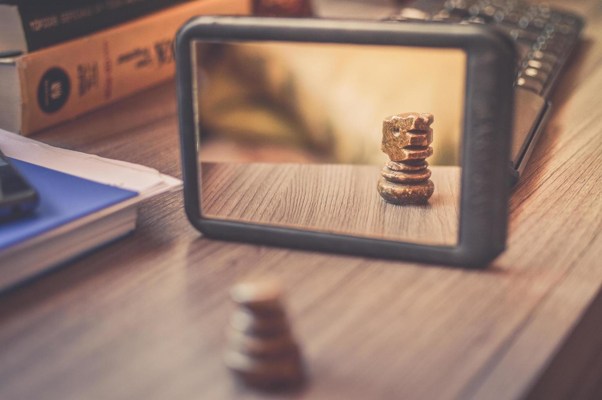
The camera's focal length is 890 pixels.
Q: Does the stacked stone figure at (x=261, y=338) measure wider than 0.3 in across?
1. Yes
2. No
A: 1. Yes
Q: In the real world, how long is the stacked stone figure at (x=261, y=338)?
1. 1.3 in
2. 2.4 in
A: 1. 1.3 in
